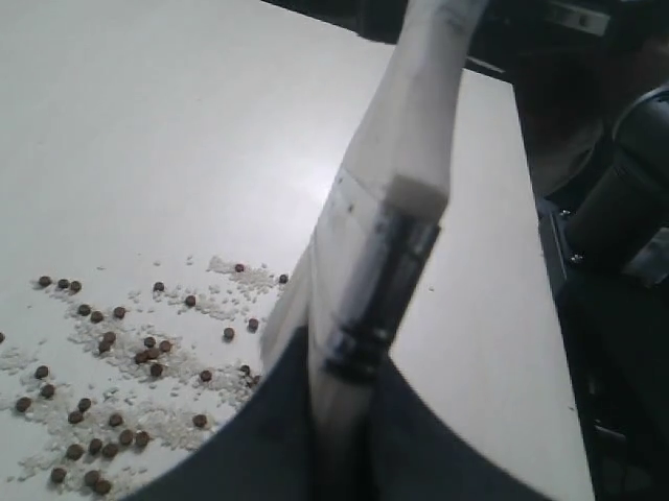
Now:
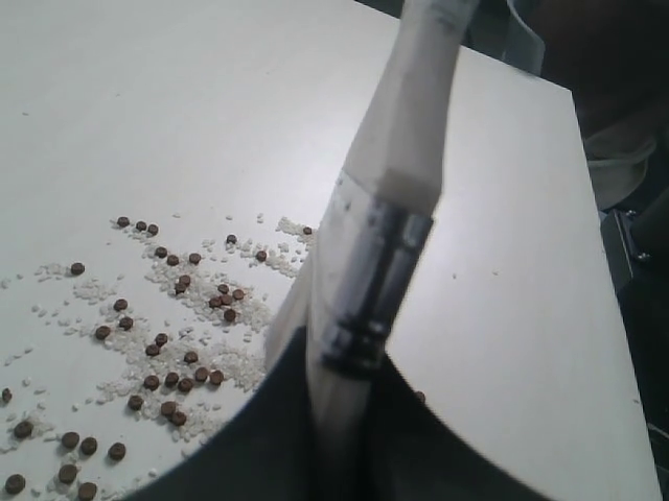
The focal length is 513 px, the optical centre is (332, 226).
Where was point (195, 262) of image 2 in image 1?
[121, 316]
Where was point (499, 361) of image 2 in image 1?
[433, 382]
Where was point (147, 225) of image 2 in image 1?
[70, 283]
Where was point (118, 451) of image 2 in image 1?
out of view
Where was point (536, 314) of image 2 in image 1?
[472, 328]
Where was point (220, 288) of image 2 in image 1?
[146, 342]
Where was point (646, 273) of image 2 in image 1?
[579, 275]
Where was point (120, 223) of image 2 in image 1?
[42, 283]
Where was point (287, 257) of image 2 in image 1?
[218, 298]
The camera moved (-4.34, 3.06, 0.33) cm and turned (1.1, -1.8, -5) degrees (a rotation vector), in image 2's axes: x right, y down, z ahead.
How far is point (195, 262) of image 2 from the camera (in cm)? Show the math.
Match in image 1: (121, 316)
Lens distortion: small
Without the rotation = (121, 316) rotated by (-1.1, 1.8, 5) degrees = (132, 307)
Parallax in x = 132 − 195 = -63 px
Pixels from centre = 132 − 332 = -200 px
Depth = (focal length × move right − pixels from centre × move ahead) ÷ parallax = (513 × (-4.34) − (-200) × 0.33) ÷ (-63) = (-2226.42 − (-66)) ÷ (-63) = -2160.42 ÷ (-63) = 34.3 cm
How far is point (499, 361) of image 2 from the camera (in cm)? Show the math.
Match in image 1: (433, 382)
Lens distortion: small
Without the rotation = (433, 382) rotated by (-1.1, 1.8, 5) degrees = (436, 403)
Parallax in x = 436 − 499 = -63 px
Pixels from centre = 436 − 332 = 104 px
Depth = (focal length × move right − pixels from centre × move ahead) ÷ parallax = (513 × (-4.34) − 104 × 0.33) ÷ (-63) = (-2226.42 − 34.32) ÷ (-63) = -2260.74 ÷ (-63) = 35.9 cm
